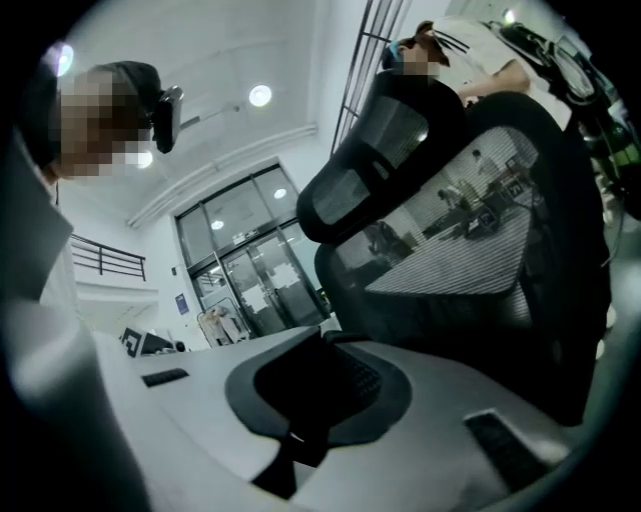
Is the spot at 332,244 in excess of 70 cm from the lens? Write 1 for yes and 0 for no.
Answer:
0
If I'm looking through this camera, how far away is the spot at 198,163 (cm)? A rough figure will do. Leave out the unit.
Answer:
302
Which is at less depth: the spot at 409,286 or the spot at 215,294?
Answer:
spot at 409,286
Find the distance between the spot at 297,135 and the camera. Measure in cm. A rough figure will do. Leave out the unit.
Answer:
372
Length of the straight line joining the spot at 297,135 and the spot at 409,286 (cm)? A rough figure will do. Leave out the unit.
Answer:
501
